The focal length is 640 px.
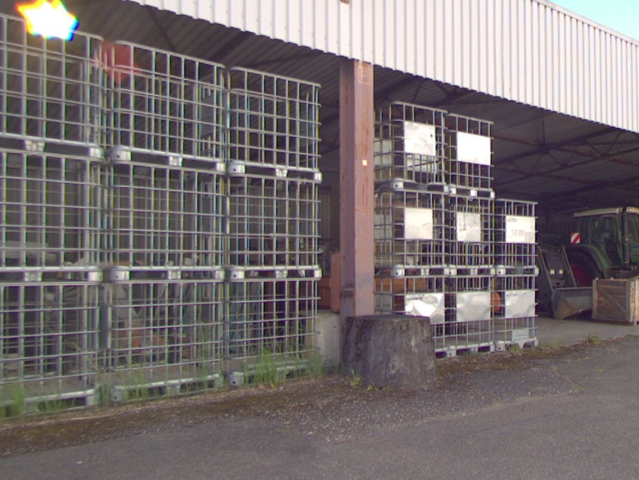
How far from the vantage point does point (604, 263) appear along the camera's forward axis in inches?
680

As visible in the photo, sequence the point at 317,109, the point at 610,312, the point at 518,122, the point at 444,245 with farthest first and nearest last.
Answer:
1. the point at 518,122
2. the point at 610,312
3. the point at 444,245
4. the point at 317,109

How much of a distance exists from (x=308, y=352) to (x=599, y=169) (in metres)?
19.9

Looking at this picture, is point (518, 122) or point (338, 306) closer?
point (338, 306)

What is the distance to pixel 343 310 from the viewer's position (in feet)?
27.3

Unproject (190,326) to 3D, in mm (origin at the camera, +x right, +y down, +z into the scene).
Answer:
(-1604, 1069, 8490)

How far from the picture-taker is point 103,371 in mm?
8321

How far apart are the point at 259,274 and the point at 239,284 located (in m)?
0.32

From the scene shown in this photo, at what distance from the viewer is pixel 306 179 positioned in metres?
7.86

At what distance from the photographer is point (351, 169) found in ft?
28.0

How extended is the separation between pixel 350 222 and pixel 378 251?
2.25 feet

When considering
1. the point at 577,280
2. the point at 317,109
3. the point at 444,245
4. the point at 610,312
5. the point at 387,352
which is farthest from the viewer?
the point at 577,280

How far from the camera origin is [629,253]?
1691 cm

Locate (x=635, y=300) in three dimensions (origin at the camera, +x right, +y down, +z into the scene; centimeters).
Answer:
(687, 125, 1314)

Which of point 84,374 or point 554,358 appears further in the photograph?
point 554,358

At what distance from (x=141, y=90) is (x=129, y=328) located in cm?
227

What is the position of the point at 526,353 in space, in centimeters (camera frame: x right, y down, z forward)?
(314, 165, 940)

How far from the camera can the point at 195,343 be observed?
8.43 meters

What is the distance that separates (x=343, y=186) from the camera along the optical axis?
27.9 feet

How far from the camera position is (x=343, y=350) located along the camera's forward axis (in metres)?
7.92

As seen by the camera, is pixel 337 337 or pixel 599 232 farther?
pixel 599 232

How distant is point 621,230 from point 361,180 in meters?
12.1

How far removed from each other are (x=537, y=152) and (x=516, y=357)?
13.5 m
